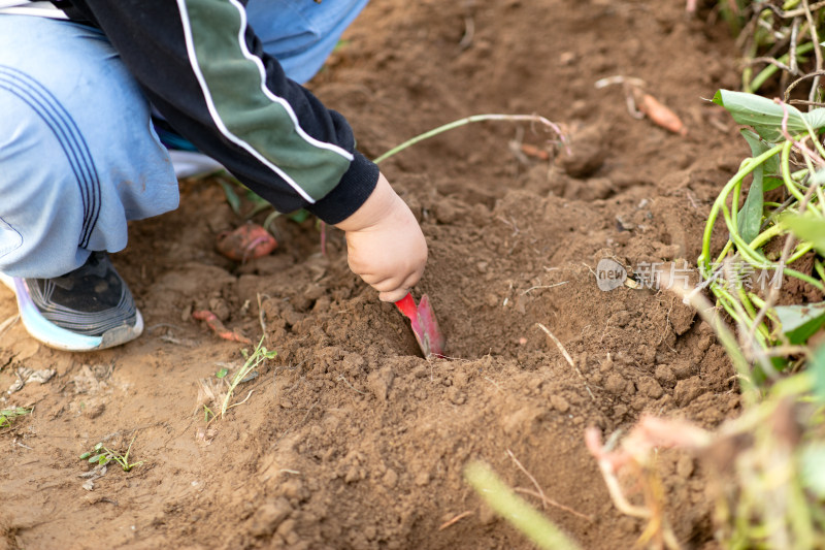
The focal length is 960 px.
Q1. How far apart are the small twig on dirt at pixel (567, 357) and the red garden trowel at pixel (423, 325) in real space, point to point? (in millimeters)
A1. 137 millimetres

